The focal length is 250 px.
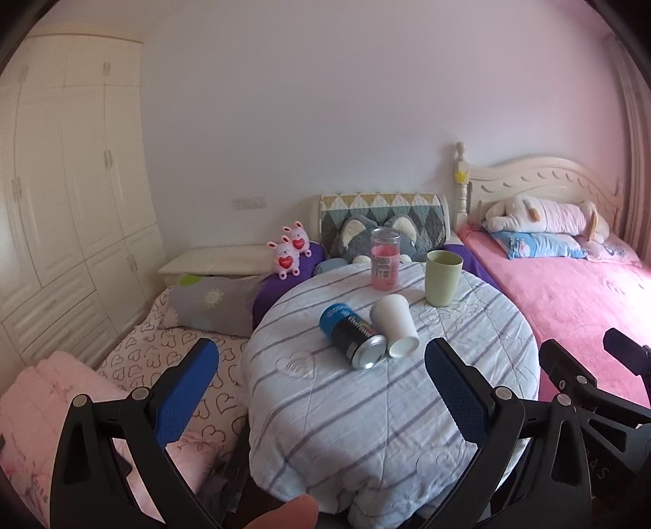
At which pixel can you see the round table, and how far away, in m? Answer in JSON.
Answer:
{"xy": [366, 407], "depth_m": 0.304}

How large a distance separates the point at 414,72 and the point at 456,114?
34.8 centimetres

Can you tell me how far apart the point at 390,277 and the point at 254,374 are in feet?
1.195

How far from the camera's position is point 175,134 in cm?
147.8

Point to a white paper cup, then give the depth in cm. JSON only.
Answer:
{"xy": [395, 326], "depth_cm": 38.7}

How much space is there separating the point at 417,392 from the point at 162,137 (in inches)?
86.06

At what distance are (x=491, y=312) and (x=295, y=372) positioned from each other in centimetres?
41.8

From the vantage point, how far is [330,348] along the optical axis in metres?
0.422

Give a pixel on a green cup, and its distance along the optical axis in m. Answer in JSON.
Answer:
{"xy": [442, 278], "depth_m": 0.461}

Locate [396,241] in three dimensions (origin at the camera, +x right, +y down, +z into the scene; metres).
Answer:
(0.171, -0.058, 0.539)

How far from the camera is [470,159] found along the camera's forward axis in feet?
3.914

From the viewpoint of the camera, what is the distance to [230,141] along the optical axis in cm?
144.6

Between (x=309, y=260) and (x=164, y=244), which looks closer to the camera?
(x=309, y=260)

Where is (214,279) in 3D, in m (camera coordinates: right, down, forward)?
(-0.599, 0.066, 1.338)

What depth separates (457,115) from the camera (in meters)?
1.097

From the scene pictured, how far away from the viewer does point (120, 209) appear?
4.662ft

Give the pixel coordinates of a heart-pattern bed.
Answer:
[163, 366]

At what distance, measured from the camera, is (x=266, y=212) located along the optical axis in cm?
161.2

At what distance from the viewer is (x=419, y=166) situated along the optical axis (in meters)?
1.292

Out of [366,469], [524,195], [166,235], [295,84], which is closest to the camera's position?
[366,469]

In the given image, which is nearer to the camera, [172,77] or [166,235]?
[172,77]
